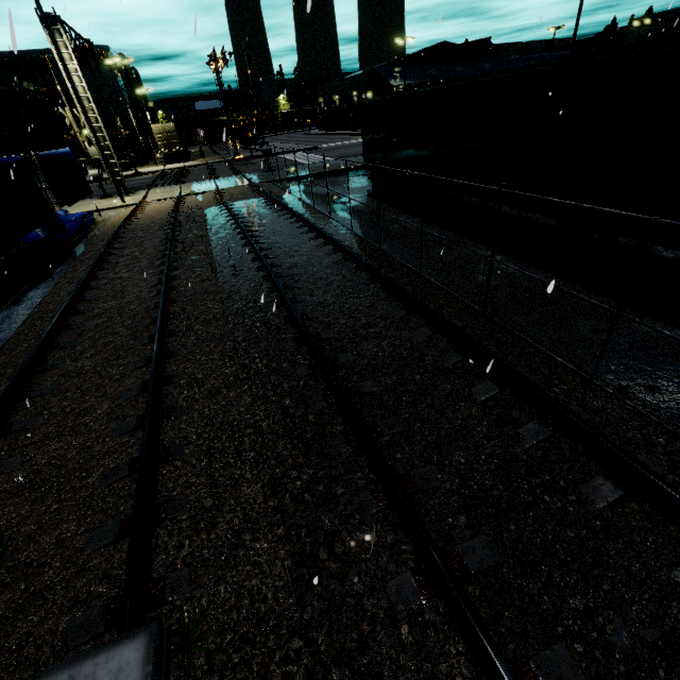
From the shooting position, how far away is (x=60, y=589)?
294 centimetres

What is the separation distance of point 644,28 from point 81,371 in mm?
98400

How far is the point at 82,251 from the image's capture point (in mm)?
12656

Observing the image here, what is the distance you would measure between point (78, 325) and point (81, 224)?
11.5 m

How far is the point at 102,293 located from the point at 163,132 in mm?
41757

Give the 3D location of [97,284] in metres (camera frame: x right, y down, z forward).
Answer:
(-6.48, -1.49, 9.07)

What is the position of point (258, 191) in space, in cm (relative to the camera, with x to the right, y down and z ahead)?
(-436, -796, 1825)

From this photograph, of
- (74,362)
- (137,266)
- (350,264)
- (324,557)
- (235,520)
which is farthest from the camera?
(137,266)

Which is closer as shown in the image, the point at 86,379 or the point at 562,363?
the point at 562,363

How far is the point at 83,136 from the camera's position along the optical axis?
2066 cm

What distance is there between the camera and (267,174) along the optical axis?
22.3 m

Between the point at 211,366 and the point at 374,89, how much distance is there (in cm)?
6045

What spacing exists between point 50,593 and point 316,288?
5.99 metres

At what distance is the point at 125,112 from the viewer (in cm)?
5856

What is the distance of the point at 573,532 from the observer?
2.90 m

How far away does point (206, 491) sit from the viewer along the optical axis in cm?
360

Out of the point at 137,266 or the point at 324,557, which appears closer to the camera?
the point at 324,557

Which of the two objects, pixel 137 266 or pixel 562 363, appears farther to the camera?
pixel 137 266

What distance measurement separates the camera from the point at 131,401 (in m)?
4.92

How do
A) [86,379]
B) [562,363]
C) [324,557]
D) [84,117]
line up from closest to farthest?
1. [324,557]
2. [562,363]
3. [86,379]
4. [84,117]

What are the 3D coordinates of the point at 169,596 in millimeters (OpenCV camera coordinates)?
(-1383, 2081, 2758)

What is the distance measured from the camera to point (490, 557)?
9.19 ft

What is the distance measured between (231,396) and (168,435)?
0.94m
